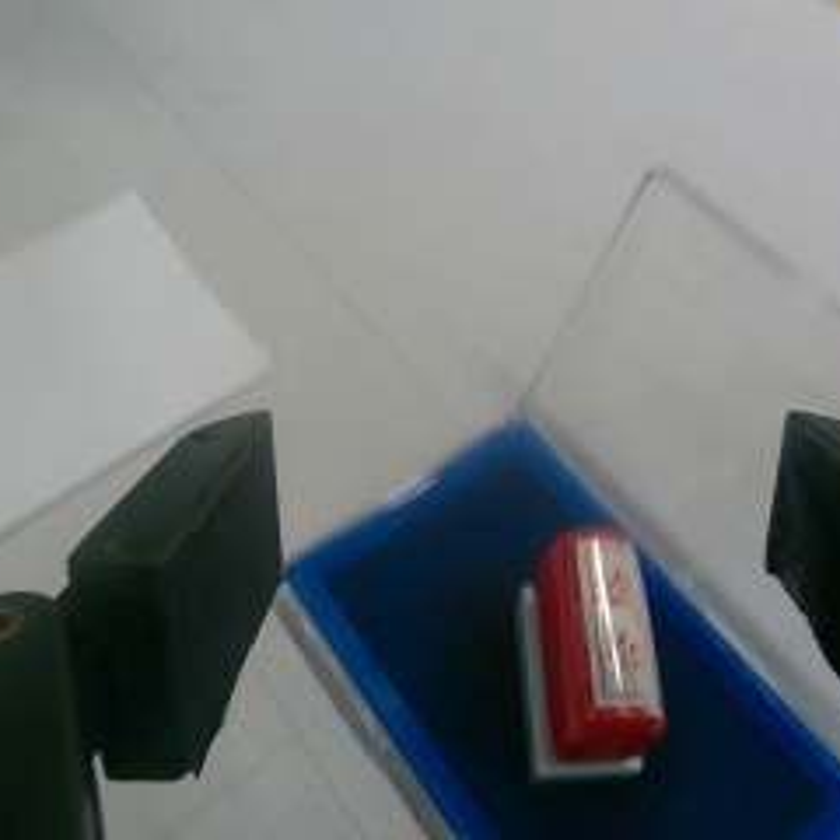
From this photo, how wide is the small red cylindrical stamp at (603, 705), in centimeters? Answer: ~2.4 cm
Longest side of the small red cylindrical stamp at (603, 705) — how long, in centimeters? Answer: ~4.9 cm
